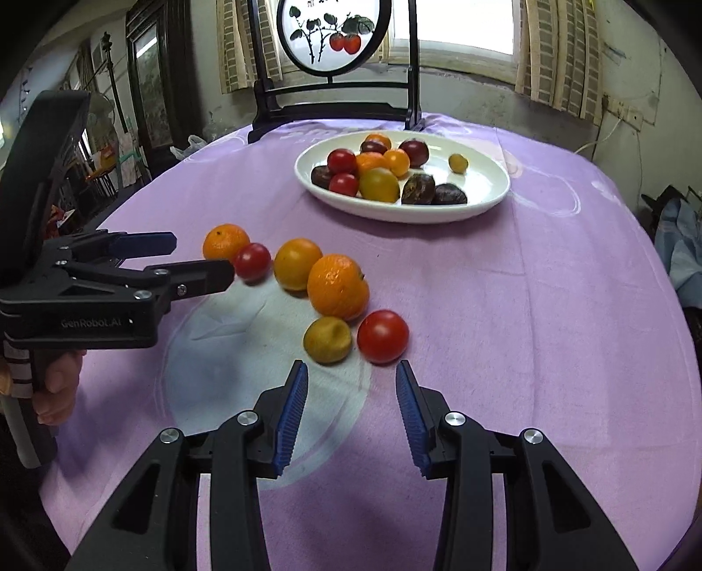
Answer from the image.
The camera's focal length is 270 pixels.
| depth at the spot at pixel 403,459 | 121 mm |
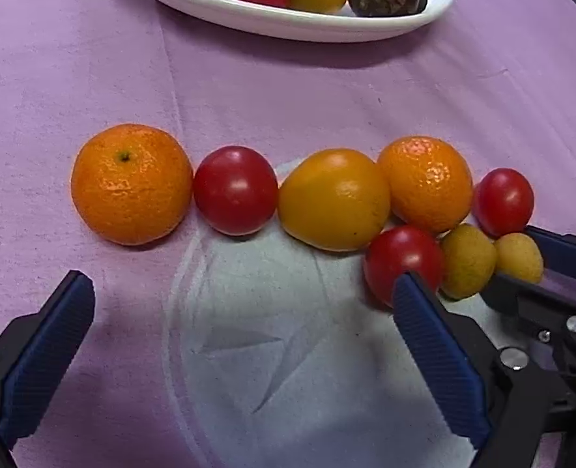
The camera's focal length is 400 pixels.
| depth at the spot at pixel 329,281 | 150 mm |
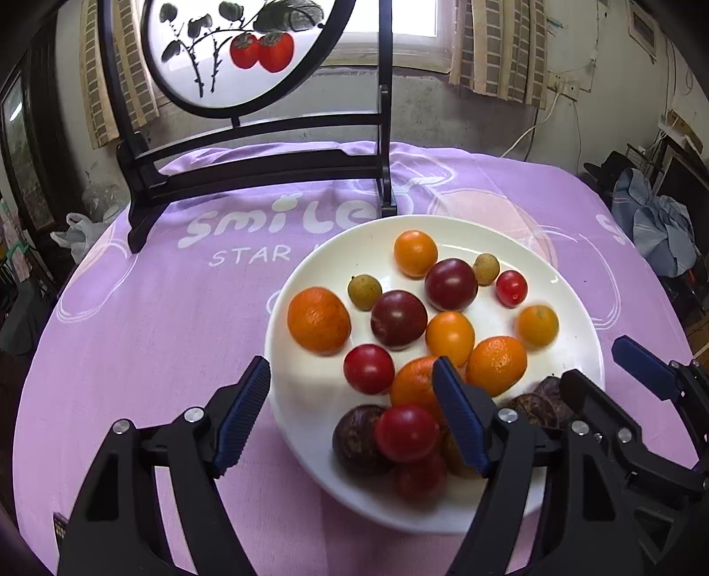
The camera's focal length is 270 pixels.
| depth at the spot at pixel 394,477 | 115 mm |
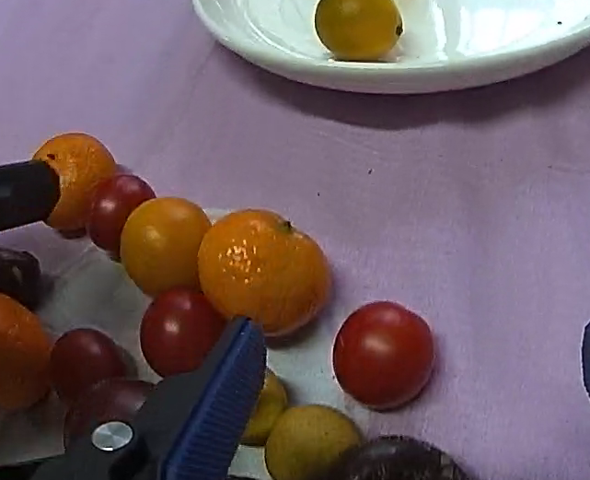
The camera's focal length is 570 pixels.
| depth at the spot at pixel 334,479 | 133 mm |
